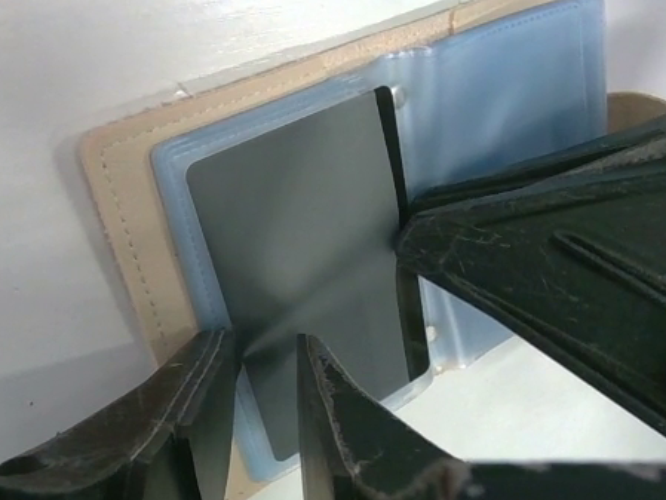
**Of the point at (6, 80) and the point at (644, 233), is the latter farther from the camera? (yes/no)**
Yes

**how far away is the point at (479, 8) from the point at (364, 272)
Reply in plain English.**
The direct distance between the point at (364, 272) and the point at (479, 8) works out to 7.7 cm.

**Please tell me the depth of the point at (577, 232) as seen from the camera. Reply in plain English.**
From the look of it, the point at (577, 232) is 15.0 cm from the camera.

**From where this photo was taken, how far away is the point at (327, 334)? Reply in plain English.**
Relative to the camera, the point at (327, 334) sits at a depth of 16.8 cm.

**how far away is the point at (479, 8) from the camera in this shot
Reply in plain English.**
The camera sees the point at (479, 8) at a depth of 17.7 cm.

